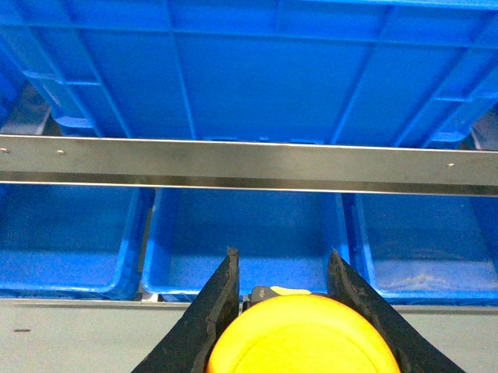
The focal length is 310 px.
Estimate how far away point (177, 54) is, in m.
0.217
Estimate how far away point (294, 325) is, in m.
0.065
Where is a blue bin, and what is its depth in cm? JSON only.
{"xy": [185, 221], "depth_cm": 82.1}
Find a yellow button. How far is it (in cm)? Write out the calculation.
Pixel: (291, 333)
Opposite edges: (222, 333), (378, 333)
Size in pixels = 378 - 222 = 156 px
Physical size ≈ 3.3 cm
Distance = focal length * physical size / size in pixels = 310 * 3.3 / 156 = 6.6 cm
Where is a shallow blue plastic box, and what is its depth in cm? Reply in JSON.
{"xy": [426, 250], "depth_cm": 81.0}
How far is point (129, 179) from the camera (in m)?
0.345
